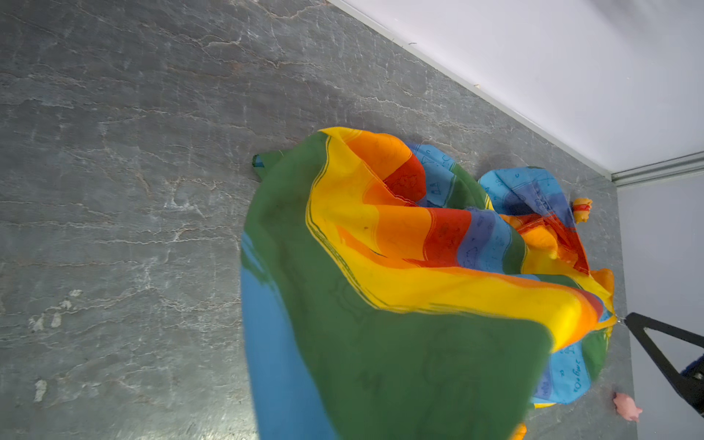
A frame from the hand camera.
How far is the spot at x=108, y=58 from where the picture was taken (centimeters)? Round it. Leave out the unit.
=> 24
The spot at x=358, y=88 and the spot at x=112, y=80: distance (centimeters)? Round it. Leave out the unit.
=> 27
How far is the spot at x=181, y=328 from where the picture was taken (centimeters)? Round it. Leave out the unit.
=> 23
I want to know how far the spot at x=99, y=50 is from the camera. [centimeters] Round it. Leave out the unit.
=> 24
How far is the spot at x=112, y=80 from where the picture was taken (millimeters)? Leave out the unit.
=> 241
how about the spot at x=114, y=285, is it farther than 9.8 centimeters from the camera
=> yes
